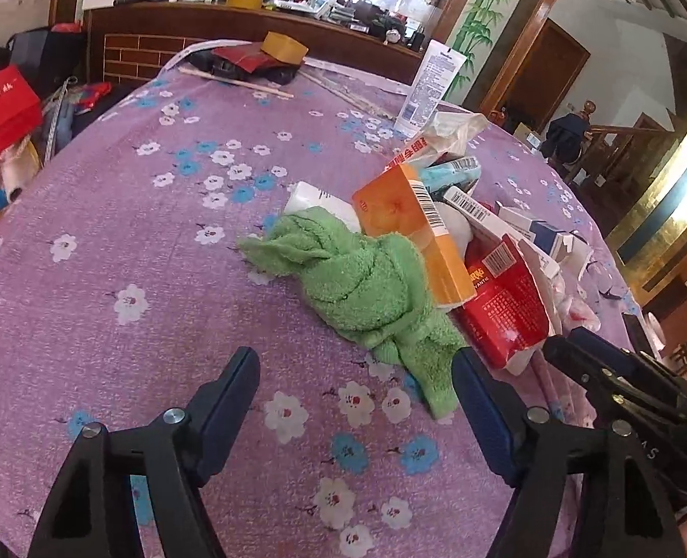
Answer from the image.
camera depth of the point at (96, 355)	13.0 cm.
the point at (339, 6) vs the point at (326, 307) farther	The point at (339, 6).
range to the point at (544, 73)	312.0 cm.
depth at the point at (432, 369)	18.6 cm.
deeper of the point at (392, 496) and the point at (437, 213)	The point at (437, 213).
